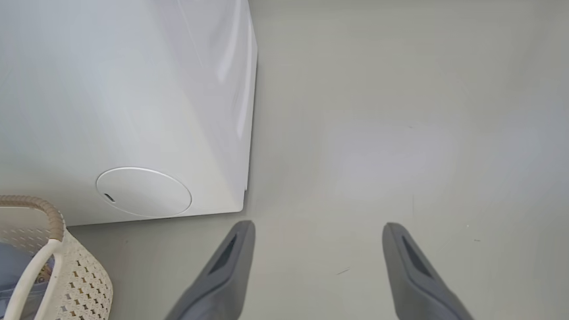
What's the range from the camera to the washing machine at pixel 85,74, in cm?

27.2

What's the range from the camera to the spot at pixel 118,184, in cm?

38.8

What's the range from the camera to the spot at pixel 488,12, in cm?

69.6

What's the range from the camera to the spot at pixel 355,218, in cm?

43.0

What's the range from the camera to the spot at pixel 524,37, in cm?

62.6

What's the range from the camera to the spot at pixel 73,180, in cm?

38.0

I'd like the distance from the camera to the spot at pixel 218,27. [cm]

38.6

